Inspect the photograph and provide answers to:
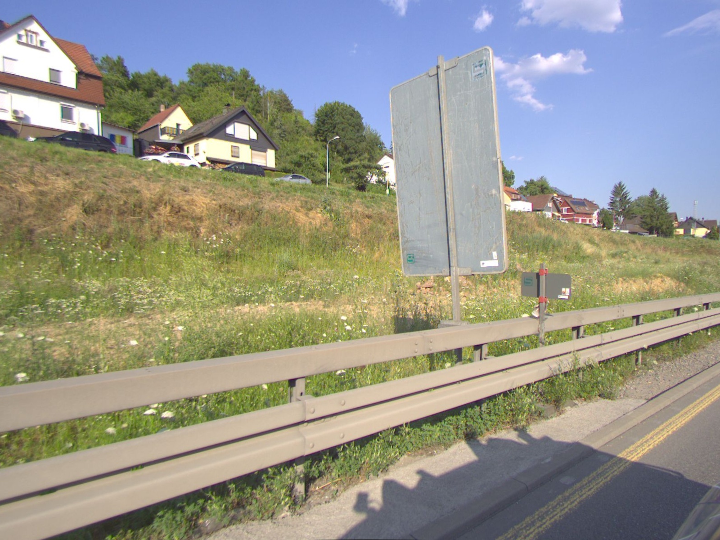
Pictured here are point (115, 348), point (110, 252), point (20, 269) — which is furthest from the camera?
point (110, 252)

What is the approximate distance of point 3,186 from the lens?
53.7 ft

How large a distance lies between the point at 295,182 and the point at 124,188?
1486 cm

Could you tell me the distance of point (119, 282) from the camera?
12325mm

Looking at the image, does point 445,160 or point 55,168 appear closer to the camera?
point 445,160

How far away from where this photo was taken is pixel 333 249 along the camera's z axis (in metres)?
23.8

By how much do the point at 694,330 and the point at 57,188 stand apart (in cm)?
2106

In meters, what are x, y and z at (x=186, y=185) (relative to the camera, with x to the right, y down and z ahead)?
(-9.03, -4.26, 23.42)

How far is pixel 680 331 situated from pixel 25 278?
14.9 meters

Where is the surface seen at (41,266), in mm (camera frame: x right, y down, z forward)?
(-9940, -98, 14155)

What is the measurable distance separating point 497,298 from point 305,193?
23.9 m

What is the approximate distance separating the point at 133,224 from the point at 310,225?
9947 millimetres

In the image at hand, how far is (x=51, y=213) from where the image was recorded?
54.6 ft

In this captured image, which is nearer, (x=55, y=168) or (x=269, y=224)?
(x=55, y=168)

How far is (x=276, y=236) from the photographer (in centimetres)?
2238

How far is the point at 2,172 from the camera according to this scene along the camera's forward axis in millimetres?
17013

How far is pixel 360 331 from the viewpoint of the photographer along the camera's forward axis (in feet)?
23.8

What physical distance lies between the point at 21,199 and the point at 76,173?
3.61 metres

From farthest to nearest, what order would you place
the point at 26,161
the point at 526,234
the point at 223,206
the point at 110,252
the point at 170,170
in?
the point at 526,234
the point at 170,170
the point at 223,206
the point at 26,161
the point at 110,252

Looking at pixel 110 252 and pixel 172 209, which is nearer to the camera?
pixel 110 252

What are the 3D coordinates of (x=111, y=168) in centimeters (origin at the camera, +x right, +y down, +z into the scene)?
(-1203, -474, 2188)

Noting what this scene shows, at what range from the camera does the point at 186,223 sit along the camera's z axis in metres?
20.0

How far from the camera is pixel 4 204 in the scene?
51.9 ft
